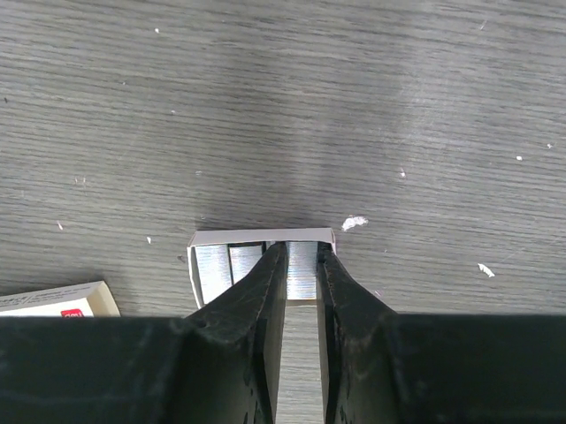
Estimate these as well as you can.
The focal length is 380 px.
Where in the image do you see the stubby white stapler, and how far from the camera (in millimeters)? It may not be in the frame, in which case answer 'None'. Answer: None
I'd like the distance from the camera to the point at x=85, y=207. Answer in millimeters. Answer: 154 mm
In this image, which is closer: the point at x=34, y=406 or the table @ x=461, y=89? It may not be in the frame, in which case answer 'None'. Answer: The point at x=34, y=406
